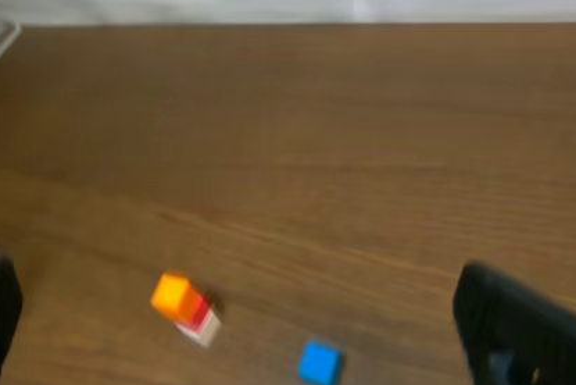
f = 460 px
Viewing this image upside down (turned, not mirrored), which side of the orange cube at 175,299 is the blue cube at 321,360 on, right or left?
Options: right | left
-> left
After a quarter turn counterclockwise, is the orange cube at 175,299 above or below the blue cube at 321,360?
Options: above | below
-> below
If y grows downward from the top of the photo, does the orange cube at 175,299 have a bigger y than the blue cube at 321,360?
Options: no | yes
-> no
